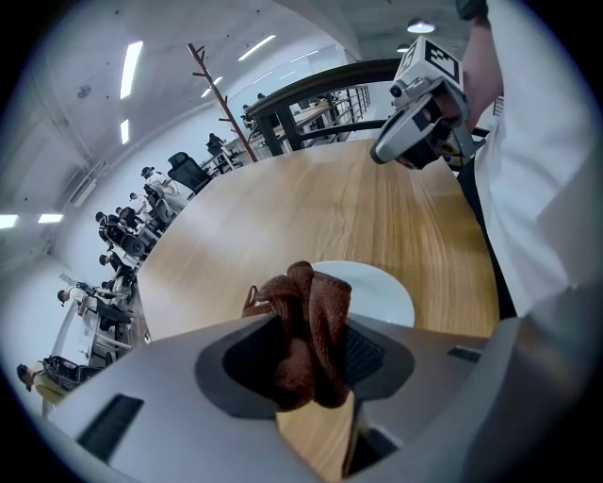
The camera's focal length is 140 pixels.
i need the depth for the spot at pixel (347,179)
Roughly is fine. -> 301 millimetres
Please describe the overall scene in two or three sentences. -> A gripper in the foreground holds a bunched brown cloth above a wooden table, with a white plate partly visible behind it. On the right, a person in a white top holds another gripper-like device bearing a black and white marker. The background is a bright room with ceiling lights, a wooden coat stand, office chairs and several people.
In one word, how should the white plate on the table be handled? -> Carefully
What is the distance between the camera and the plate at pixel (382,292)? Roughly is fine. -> 146 millimetres
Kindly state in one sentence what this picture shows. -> The picture shows a wide-angle view of a gripper holding a brown textile over a wooden table in a large, brightly lit workspace.
